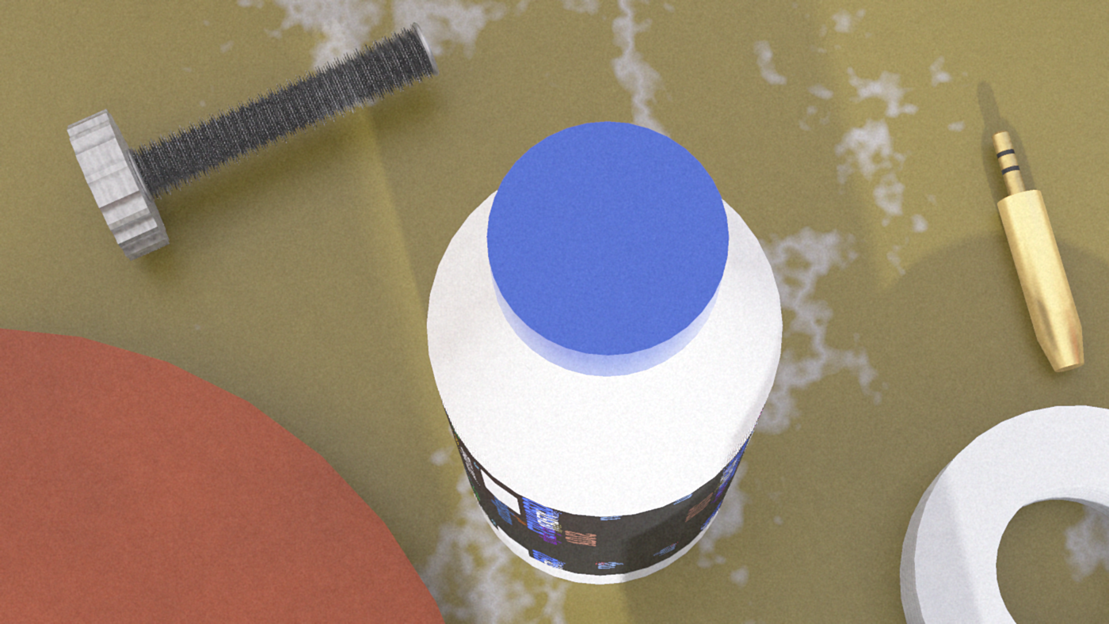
How far away does the bottle @ (x=604, y=351) sit from the point where this was shot?
A. 687 millimetres
B. 260 millimetres
C. 423 millimetres
B. 260 millimetres
For this image, determine the depth of the plug @ (x=1038, y=264).
A. 415 millimetres
B. 166 millimetres
C. 263 millimetres
D. 656 millimetres
A. 415 millimetres
How far is the bolt @ (x=230, y=135) from me, looking through this camera?
A. 413 millimetres
B. 1154 millimetres
C. 690 millimetres
A. 413 millimetres
How much more depth does point (x=731, y=201) have than point (x=728, y=407)?
A. 130 millimetres
B. 65 millimetres
C. 523 millimetres
D. 261 millimetres
A. 130 millimetres
Range to point (x=8, y=384)?
A. 405 millimetres
B. 1493 millimetres
C. 777 millimetres
D. 2867 millimetres
A. 405 millimetres
depth from camera for point (x=297, y=116)
A. 414 millimetres
B. 91 millimetres
C. 194 millimetres
A. 414 millimetres
camera to point (x=584, y=589) distance pls
A. 410 millimetres
B. 209 millimetres
A. 410 millimetres
Please tell me the depth of point (x=451, y=454) as seen from the camera.
A. 104 millimetres
B. 417 millimetres
C. 208 millimetres
B. 417 millimetres
